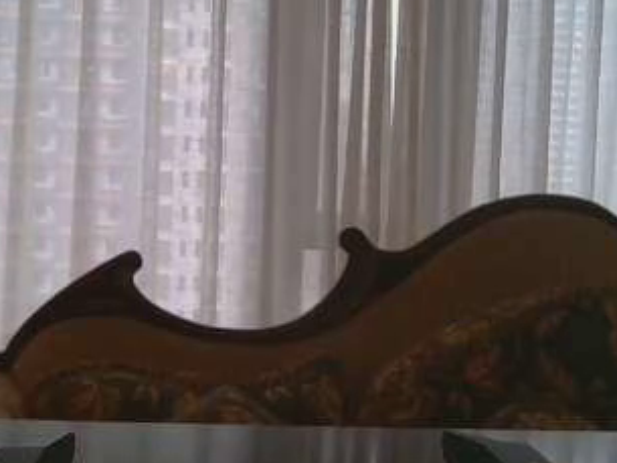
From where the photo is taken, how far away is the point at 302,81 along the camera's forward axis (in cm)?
256.4

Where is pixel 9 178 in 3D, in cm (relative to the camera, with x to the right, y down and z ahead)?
(-92.1, -16.4, 238.3)

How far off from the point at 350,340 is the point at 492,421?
0.392 m

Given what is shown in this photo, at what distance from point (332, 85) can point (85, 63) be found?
2.545ft

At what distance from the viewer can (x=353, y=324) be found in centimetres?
198.2

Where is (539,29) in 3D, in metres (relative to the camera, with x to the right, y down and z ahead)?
(0.746, -0.662, 2.745)

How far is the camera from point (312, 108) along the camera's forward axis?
2.572 m

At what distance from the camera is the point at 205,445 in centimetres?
61.6

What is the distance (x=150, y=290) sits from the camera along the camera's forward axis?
2.465 meters

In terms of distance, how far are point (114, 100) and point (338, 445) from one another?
1.999 metres

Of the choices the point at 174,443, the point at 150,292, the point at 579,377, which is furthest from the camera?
the point at 150,292

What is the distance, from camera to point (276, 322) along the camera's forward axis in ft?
8.327

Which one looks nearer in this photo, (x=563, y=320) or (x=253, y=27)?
(x=563, y=320)

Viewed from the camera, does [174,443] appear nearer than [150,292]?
Yes

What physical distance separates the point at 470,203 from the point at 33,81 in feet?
4.743

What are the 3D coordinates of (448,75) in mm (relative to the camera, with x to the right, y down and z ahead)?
(445, -505, 2688)

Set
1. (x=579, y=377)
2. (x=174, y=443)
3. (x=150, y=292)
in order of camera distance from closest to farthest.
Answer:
(x=174, y=443), (x=579, y=377), (x=150, y=292)

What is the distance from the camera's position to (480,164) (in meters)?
2.719

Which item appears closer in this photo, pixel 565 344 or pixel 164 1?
pixel 565 344

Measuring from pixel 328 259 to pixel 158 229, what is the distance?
0.545 meters

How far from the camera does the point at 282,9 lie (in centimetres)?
254.6

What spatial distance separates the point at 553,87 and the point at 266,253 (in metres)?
1.103

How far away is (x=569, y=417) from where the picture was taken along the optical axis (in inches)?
68.24
